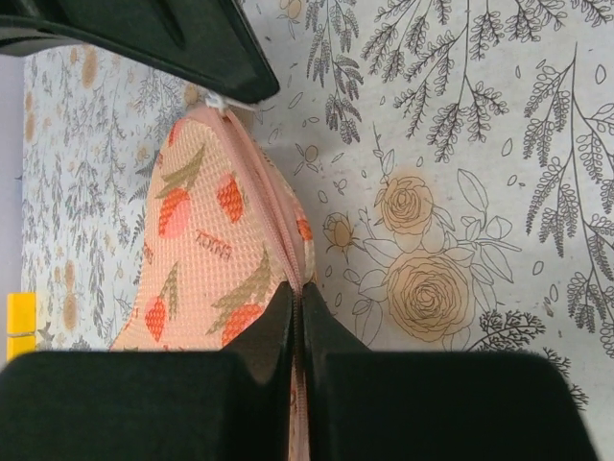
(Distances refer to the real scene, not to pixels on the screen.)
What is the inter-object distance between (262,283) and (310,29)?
0.15 m

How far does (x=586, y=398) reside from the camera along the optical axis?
0.14 metres

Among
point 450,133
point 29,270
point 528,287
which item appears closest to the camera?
point 528,287

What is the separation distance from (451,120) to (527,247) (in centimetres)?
6.1

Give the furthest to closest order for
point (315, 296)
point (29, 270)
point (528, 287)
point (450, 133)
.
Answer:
point (29, 270) → point (450, 133) → point (528, 287) → point (315, 296)

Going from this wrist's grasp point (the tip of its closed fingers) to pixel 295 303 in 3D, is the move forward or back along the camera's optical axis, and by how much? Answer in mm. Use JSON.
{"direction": "back", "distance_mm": 23}

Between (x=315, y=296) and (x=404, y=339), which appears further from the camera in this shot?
(x=404, y=339)

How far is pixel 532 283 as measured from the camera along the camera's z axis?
0.15 meters

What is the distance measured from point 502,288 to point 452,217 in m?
0.04

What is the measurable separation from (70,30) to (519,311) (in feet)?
0.63

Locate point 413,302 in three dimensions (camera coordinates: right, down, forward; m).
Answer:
(0.048, 0.032, 0.183)

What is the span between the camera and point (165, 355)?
35mm

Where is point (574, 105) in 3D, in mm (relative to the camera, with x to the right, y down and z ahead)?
(96, -45, 146)

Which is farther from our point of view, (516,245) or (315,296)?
(516,245)

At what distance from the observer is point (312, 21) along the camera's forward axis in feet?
0.76

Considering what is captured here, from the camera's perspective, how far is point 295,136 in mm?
235

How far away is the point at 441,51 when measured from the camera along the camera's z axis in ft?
0.59

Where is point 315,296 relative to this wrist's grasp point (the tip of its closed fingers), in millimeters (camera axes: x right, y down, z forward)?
(5, 0, -20)

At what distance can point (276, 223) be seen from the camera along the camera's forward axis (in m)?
0.15

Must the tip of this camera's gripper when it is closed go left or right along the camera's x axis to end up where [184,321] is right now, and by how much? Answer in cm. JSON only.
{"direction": "left", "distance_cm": 5.3}

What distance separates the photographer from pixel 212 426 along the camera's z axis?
32mm

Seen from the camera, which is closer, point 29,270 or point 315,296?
point 315,296

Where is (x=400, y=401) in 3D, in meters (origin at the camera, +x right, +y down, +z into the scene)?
(0.007, 0.013, 0.032)

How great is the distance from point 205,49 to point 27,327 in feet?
1.69

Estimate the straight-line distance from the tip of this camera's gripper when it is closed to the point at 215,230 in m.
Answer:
0.05

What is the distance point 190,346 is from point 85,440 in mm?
160

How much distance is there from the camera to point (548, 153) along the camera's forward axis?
0.15 meters
